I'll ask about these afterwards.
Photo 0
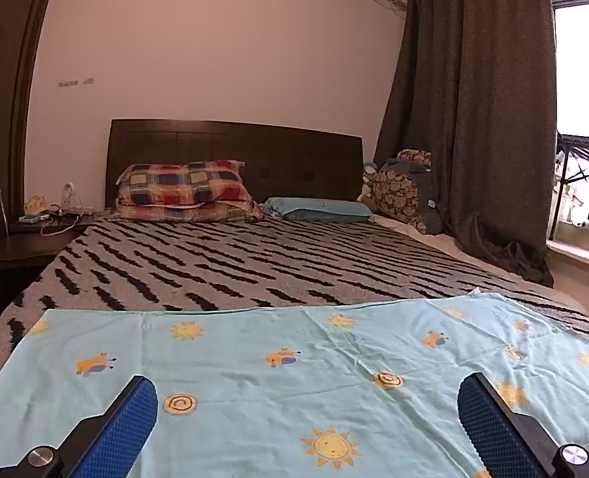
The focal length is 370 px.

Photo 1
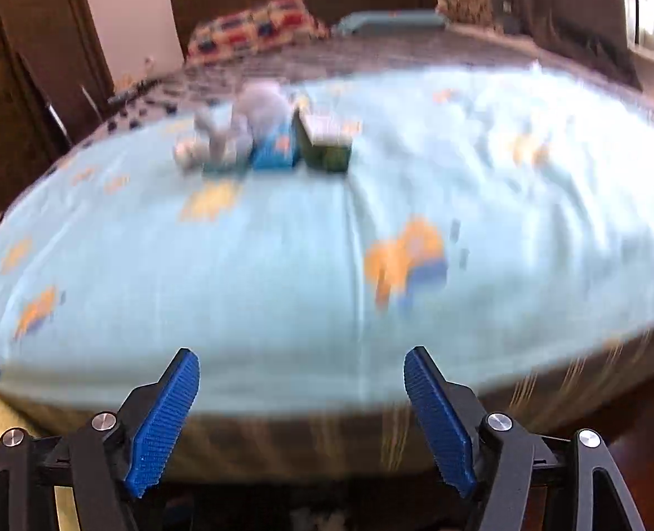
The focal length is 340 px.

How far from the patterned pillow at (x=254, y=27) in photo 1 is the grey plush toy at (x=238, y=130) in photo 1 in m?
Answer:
approximately 1.38 meters
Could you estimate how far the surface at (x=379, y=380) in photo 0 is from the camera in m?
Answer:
approximately 0.48 meters
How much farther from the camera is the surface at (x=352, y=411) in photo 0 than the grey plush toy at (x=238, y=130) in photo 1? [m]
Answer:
0.12 meters
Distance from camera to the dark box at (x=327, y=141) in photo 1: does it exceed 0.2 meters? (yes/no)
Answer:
yes
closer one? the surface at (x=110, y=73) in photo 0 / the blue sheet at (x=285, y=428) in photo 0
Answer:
the blue sheet at (x=285, y=428) in photo 0
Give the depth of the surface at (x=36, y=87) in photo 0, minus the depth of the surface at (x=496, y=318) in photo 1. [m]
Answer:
1.42 meters
